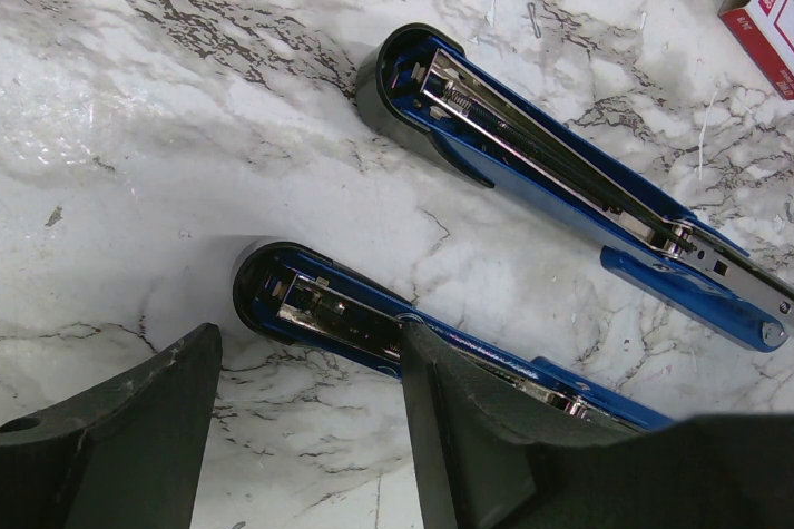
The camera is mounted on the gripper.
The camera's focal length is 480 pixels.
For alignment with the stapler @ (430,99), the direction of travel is right.
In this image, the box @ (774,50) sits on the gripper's right.
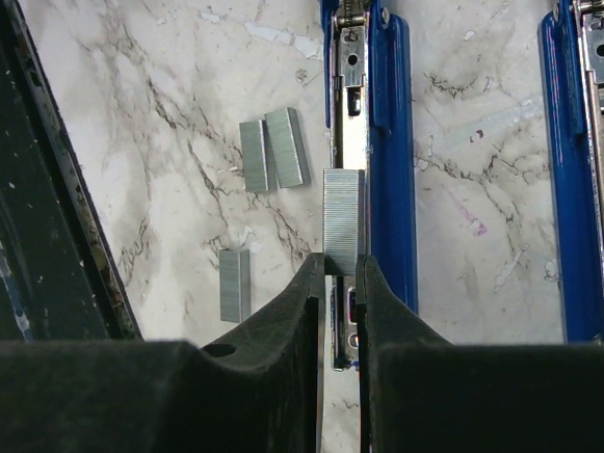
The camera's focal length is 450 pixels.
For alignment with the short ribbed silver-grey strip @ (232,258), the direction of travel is left.
